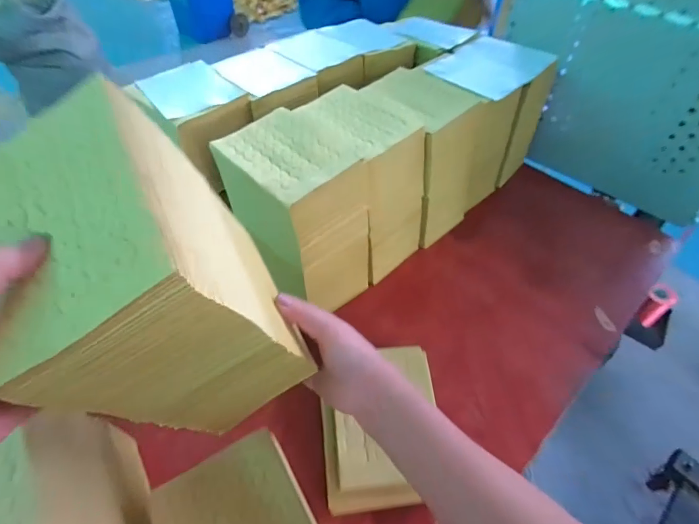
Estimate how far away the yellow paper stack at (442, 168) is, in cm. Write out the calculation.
Endpoints: (400, 67), (457, 224)
Physical size ~ 27.9 cm
Apparent size = sqrt((457 - 400)**2 + (224 - 67)**2) = 167 px
Focal length ~ 410 px
Distance = focal length * physical size / apparent size = 410 * 27.9 / 167 = 68.5 cm
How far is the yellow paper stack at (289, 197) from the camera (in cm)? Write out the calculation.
Endpoints: (263, 116), (355, 297)
Physical size ~ 28.1 cm
Apparent size = sqrt((355 - 263)**2 + (297 - 116)**2) = 203 px
Distance = focal length * physical size / apparent size = 410 * 28.1 / 203 = 56.8 cm
